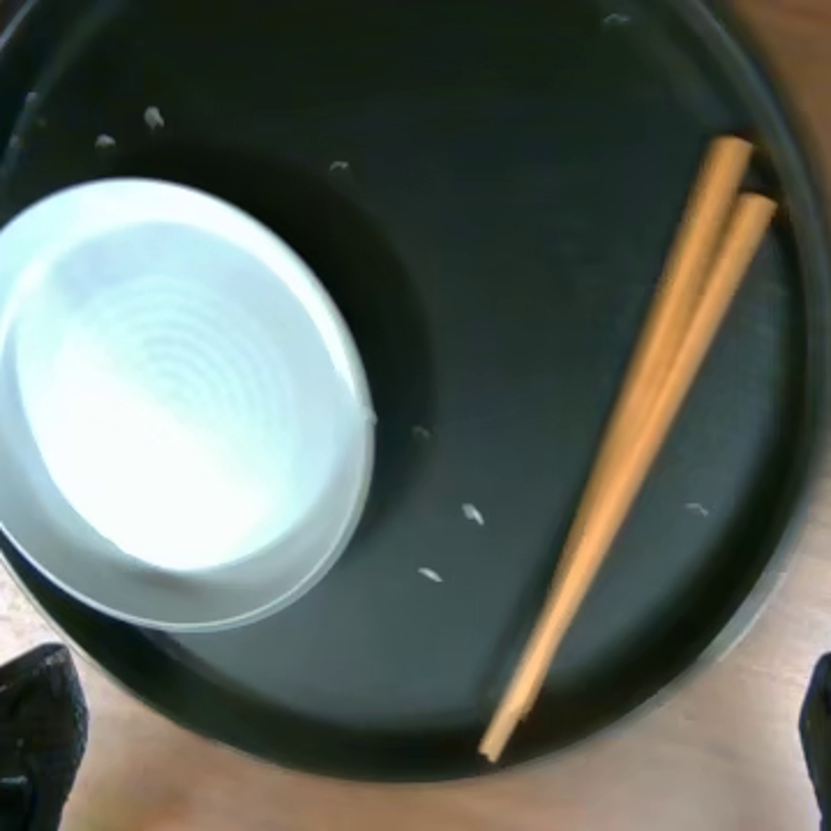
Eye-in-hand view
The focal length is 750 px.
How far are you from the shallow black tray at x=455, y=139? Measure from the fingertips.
Distance is 0.229m.
